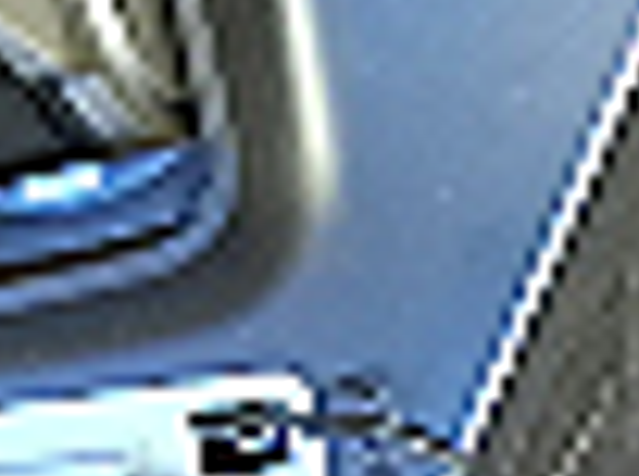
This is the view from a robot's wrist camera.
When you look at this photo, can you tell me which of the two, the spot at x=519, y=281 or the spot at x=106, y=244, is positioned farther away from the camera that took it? The spot at x=106, y=244.
